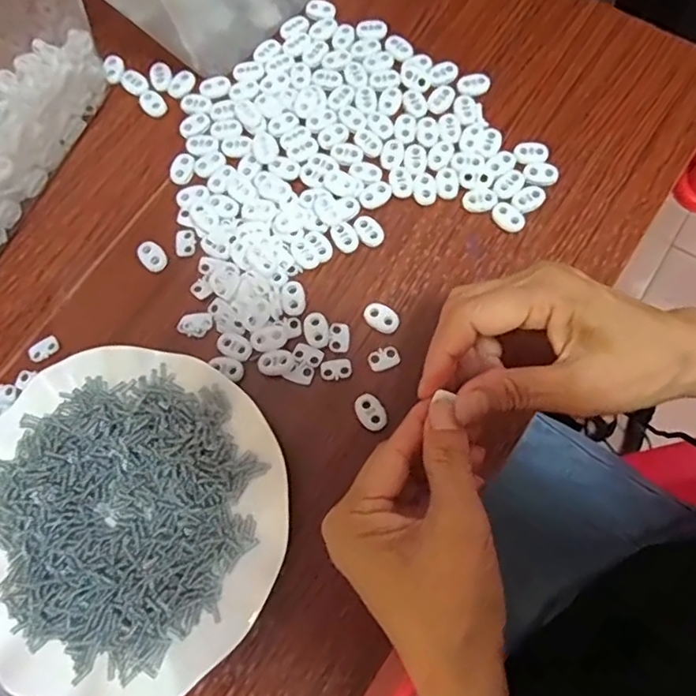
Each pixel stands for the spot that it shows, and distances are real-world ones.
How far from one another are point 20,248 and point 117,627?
26.0cm

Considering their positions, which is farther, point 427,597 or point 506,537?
point 506,537

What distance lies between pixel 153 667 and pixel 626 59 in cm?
48.1

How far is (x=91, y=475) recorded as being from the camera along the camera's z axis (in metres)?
0.34

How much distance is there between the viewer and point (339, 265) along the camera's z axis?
1.289 feet

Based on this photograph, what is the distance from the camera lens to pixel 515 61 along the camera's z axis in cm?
43.3

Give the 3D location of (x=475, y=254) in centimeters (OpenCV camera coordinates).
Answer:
(8.2, -6.1, 39.1)

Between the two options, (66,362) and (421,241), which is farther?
(421,241)

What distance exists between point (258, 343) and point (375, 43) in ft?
0.78

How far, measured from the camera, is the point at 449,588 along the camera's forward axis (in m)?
0.24

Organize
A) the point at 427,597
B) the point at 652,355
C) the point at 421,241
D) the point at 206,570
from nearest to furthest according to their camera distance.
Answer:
the point at 427,597 < the point at 652,355 < the point at 206,570 < the point at 421,241

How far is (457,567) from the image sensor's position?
241 millimetres

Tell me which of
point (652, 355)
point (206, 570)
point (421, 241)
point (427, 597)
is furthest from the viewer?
point (421, 241)

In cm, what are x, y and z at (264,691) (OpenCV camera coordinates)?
(-4.5, 18.4, 32.3)

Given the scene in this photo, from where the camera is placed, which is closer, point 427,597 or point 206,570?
point 427,597

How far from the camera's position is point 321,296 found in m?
0.38

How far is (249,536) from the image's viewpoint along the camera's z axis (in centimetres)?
32.9

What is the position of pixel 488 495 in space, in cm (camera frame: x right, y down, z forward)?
(10.3, 10.9, 44.4)

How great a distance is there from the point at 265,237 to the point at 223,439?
132 mm

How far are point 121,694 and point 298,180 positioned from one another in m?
0.32

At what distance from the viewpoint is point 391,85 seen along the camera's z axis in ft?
1.39

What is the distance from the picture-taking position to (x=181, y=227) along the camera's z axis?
403mm

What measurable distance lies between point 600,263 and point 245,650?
0.31m
